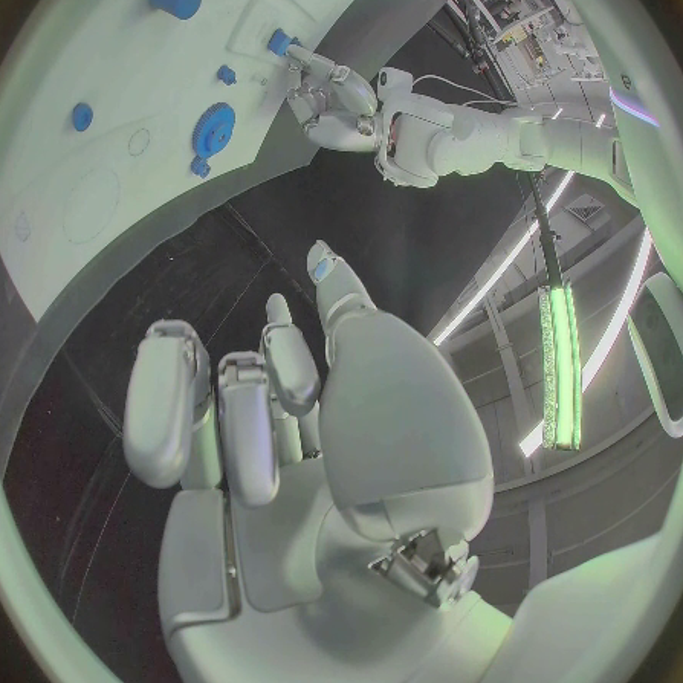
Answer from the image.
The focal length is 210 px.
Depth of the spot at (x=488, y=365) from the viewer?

95 inches

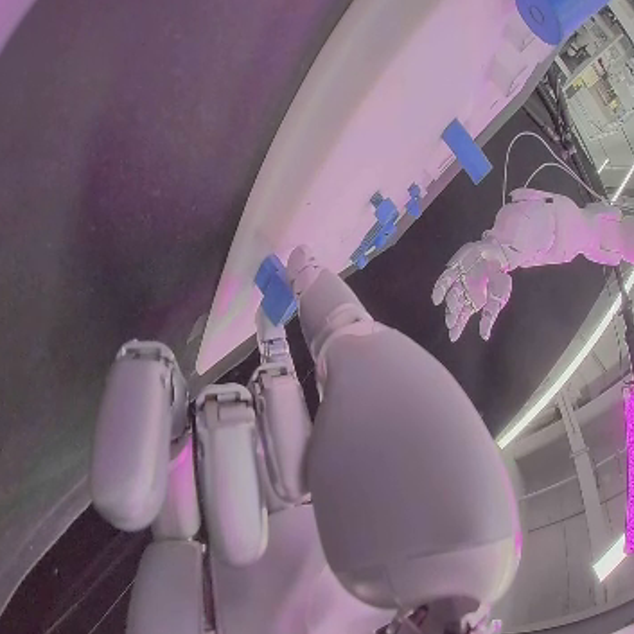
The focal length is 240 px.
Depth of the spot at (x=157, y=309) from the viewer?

4 inches

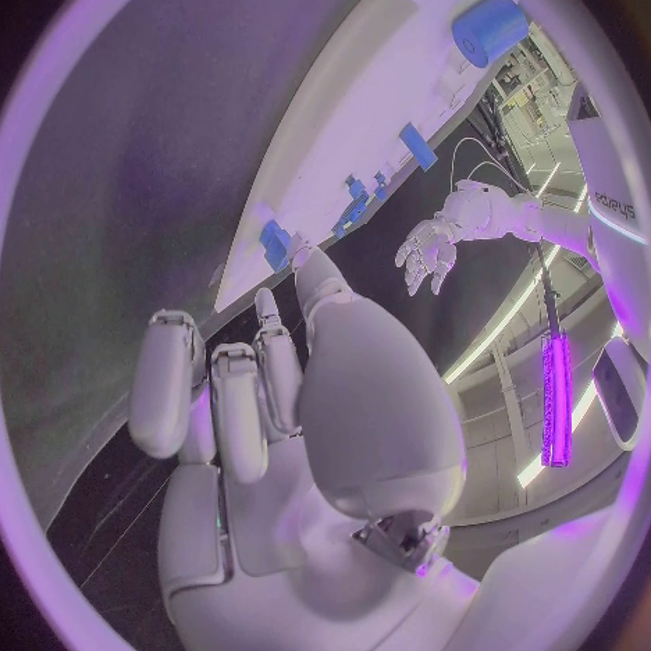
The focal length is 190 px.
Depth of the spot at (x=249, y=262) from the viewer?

6 inches

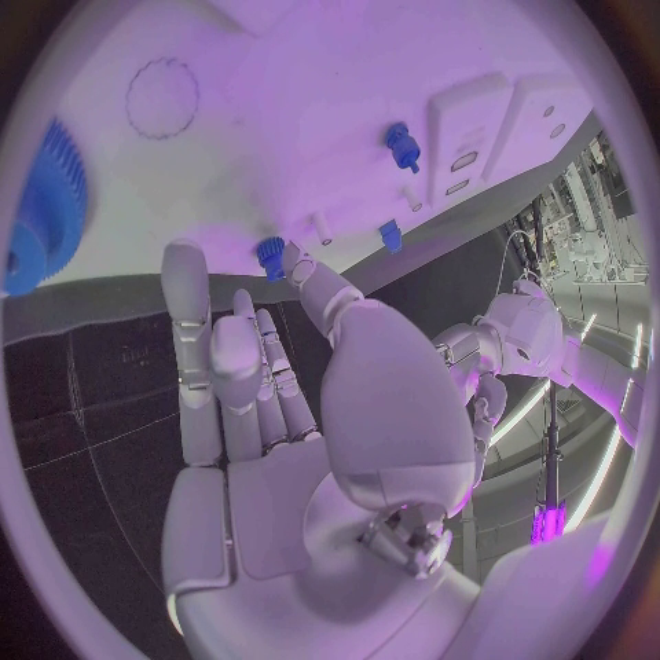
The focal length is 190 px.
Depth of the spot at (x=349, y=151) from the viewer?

3 inches

